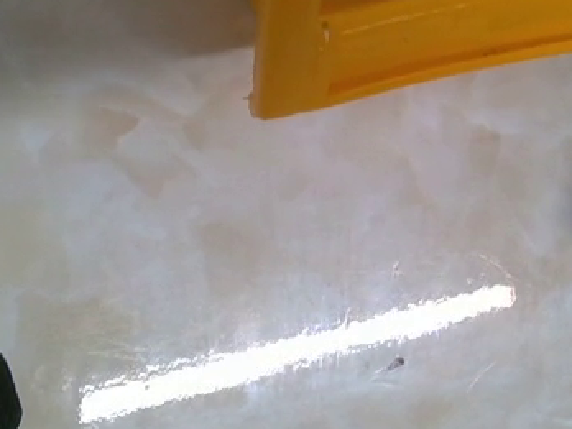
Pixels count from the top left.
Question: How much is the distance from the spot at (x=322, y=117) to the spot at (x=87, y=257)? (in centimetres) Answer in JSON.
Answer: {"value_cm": 7.1}

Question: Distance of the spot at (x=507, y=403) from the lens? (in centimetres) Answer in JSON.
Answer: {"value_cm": 21.7}

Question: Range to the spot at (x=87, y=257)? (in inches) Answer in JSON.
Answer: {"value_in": 6.6}

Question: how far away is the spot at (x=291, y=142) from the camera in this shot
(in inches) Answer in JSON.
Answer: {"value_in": 6.9}

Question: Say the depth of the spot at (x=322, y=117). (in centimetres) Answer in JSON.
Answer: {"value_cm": 17.6}

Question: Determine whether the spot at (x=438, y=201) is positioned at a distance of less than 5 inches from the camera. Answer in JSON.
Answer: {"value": false}

